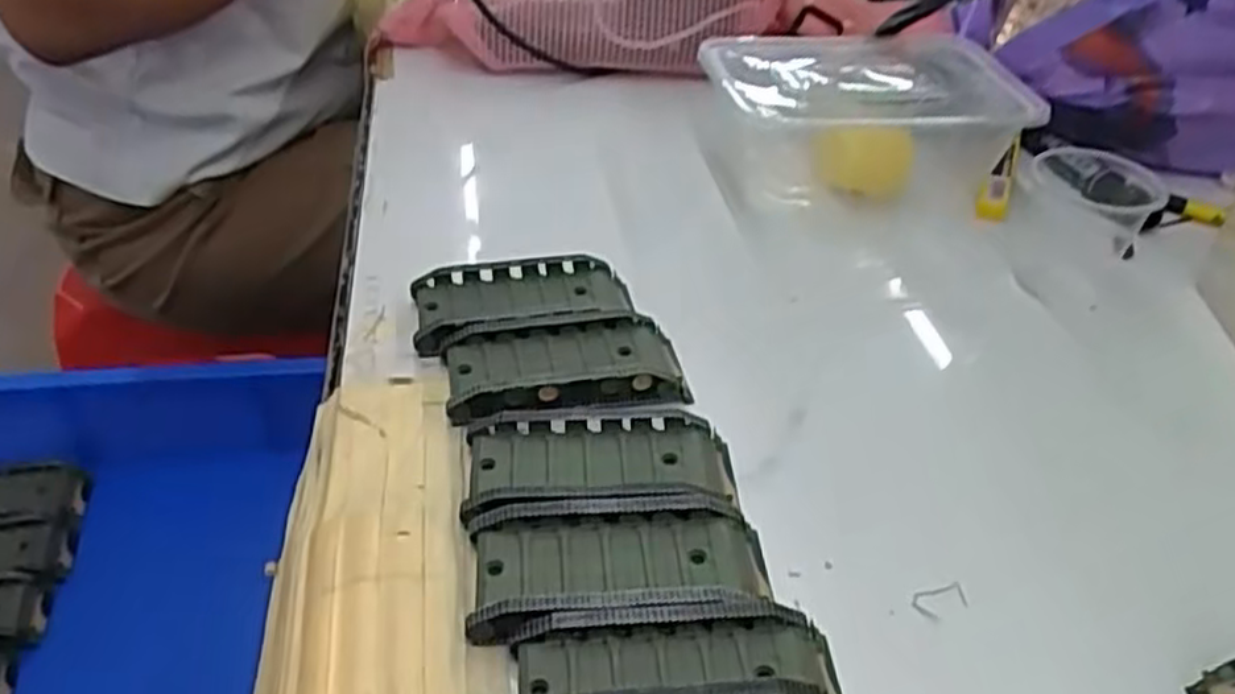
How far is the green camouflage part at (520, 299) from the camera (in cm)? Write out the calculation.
Edges: (413, 336), (626, 288)
True size ≈ 9.7 cm
Size in the image = √((626 − 413)² + (336 − 288)²) = 218 px
Focal length ≈ 950 px
Depth = focal length × true size ÷ size in the image = 950 × 9.7 ÷ 218 = 42.3 cm
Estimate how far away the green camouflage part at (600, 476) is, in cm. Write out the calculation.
Edges: (467, 478), (730, 457)
True size ≈ 9.6 cm
Size in the image = √((730 − 467)² + (478 − 457)²) = 264 px
Depth = focal length × true size ÷ size in the image = 950 × 9.6 ÷ 264 = 34.5 cm
